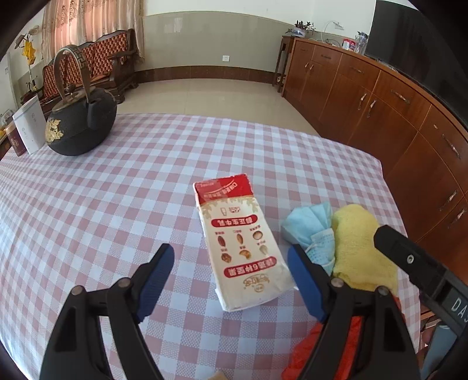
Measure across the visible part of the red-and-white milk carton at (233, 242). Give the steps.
Actual size ≈ 4.9 cm
Edge pixels: (207, 248), (272, 234)
Size in pixels = sqrt((272 - 207)^2 + (248 - 234)^2) = 66 px
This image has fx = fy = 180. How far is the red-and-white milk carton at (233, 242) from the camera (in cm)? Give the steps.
Depth = focal length * actual size / size in pixels = 180 * 4.9 / 66 = 13.4 cm
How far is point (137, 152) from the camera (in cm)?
23.0
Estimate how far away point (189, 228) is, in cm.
16.6
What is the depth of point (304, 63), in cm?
120.2
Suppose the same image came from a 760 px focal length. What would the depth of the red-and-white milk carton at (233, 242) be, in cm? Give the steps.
Depth = focal length * actual size / size in pixels = 760 * 4.9 / 66 = 56.4 cm
